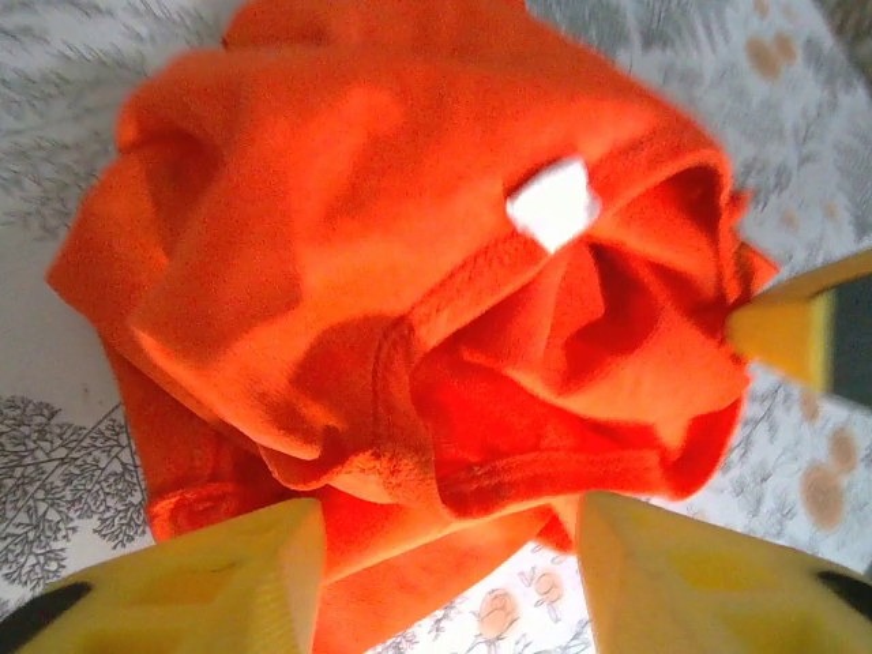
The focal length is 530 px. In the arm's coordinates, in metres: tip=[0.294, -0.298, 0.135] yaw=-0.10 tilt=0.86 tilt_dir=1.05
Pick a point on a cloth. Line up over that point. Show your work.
Cloth: pixel (324, 314)
Spot straight below the gripper: (366, 515)
Error right in the picture: about -0.020 m
Error up in the picture: about 0.043 m
Picture right, in the arm's axes = (cos(yaw), sin(yaw)) = (cos(-0.10), sin(-0.10)) = (0.995, -0.100)
Picture up, in the arm's axes = (-sin(yaw), cos(yaw)) = (0.100, 0.995)
Move = error right * picture right + error up * picture up = -0.020 * (0.995, -0.100) + 0.043 * (0.100, 0.995) = (-0.016, 0.045) m
Goal = tip + move = (0.294, -0.298) + (-0.016, 0.045) = (0.278, -0.253) m
Distance to move = sqrt((-0.016)^2 + 0.045^2) = 0.048 m
Lined up before the move (within 0.02 m)? 0.048 >= 0.02, so no
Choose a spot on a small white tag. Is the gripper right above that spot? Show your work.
Small white tag: pixel (555, 205)
Spot straight below the gripper: (366, 515)
Error right in the picture: about 0.030 m
Error up in the picture: about 0.071 m
Picture right, in the arm's axes = (cos(yaw), sin(yaw)) = (cos(-0.10), sin(-0.10)) = (0.995, -0.100)
Picture up, in the arm's axes = (-sin(yaw), cos(yaw)) = (0.100, 0.995)
Move = error right * picture right + error up * picture up = 0.030 * (0.995, -0.100) + 0.071 * (0.100, 0.995) = (0.037, 0.068) m
Goal = tip + move = (0.294, -0.298) + (0.037, 0.068) = (0.331, -0.230) m
Distance to move = sqrt(0.037^2 + 0.068^2) = 0.077 m
Lined up (within 0.02 m)? 0.077 >= 0.02, so no
